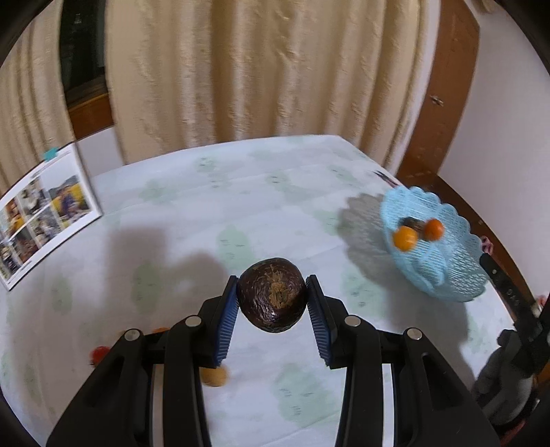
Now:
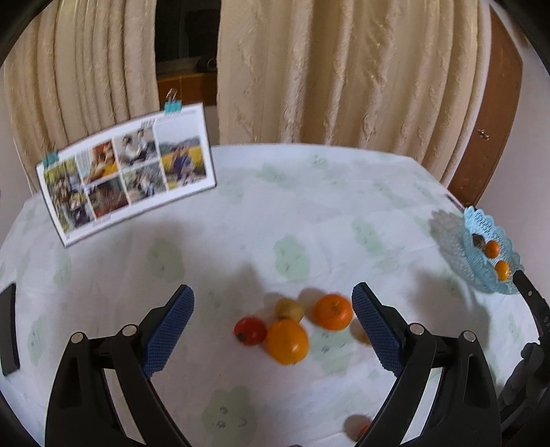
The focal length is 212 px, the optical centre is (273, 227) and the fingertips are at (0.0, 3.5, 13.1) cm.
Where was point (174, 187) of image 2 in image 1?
[68, 225]
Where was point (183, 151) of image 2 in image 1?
[66, 191]
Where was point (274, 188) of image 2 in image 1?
[148, 207]
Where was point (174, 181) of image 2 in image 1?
[67, 220]
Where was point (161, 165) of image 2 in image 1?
[53, 208]
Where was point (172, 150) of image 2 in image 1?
[58, 193]
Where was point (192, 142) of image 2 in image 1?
[71, 182]
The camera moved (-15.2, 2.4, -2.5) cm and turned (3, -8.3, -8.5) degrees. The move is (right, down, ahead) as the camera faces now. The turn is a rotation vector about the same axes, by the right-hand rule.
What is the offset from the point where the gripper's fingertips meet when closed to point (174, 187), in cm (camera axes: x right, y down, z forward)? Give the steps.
Match in image 1: (68, 225)
Lens distortion: too large to triangulate
Estimated depth ≈ 30.3 cm
Right of the camera ≈ -15.5 cm
Down from the camera ≈ -6.2 cm
Offset = (right, down, depth) − fingertips = (-15.5, -6.2, 30.3) − (0.0, 3.5, 13.1) = (-15.5, -9.7, 17.2) cm
Between the fingers? no
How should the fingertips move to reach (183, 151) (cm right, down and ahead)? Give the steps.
Match in image 1: (66, 191)
Lens distortion: too large to triangulate
Estimated depth ≈ 28.9 cm
Right of the camera ≈ -13.7 cm
Down from the camera ≈ -11.6 cm
Offset = (right, down, depth) − fingertips = (-13.7, -11.6, 28.9) − (0.0, 3.5, 13.1) = (-13.7, -15.1, 15.8) cm
Between the fingers? no
